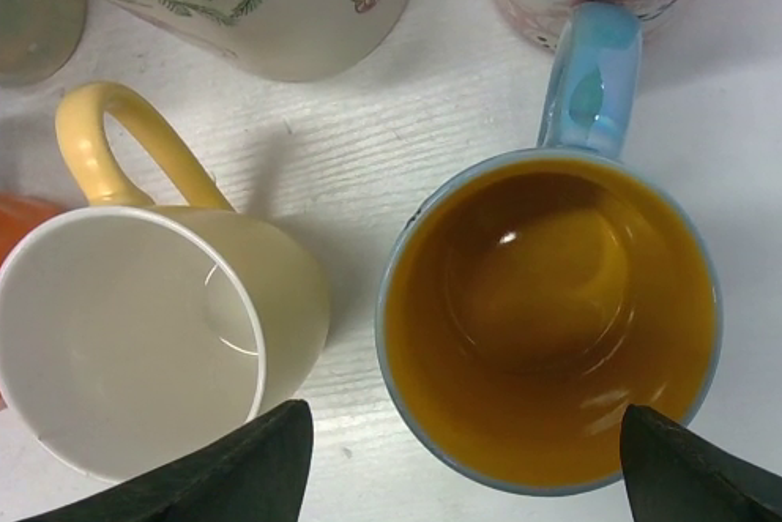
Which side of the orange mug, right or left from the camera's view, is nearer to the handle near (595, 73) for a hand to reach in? right
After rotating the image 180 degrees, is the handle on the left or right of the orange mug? left
